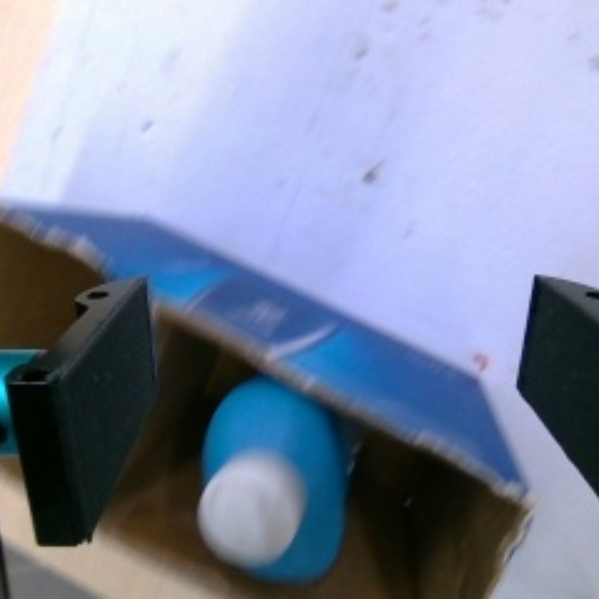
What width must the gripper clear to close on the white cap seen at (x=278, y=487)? 33 mm.
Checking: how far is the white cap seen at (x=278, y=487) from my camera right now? 175 mm.
